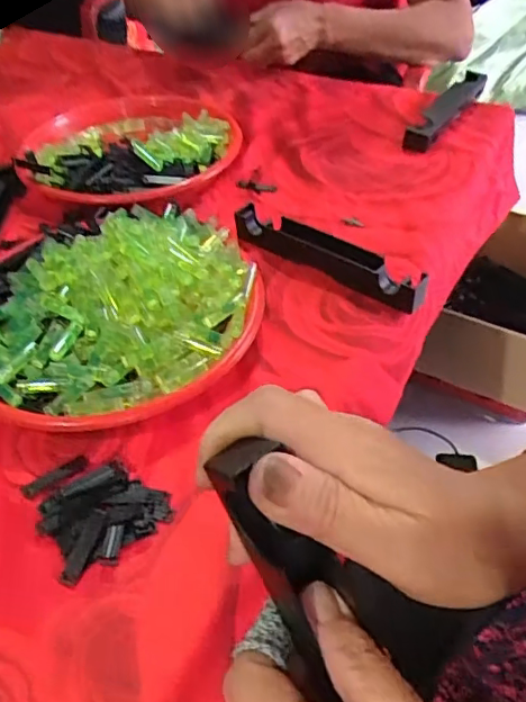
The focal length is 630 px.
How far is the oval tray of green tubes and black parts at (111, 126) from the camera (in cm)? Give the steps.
Edge pixels: (12, 163), (242, 139)
Actual size ≈ 26.1 cm
Apparent size = sqrt((242 - 12)^2 + (163 - 139)^2) = 231 px
Depth = focal length * actual size / apparent size = 630 * 26.1 / 231 = 71.2 cm
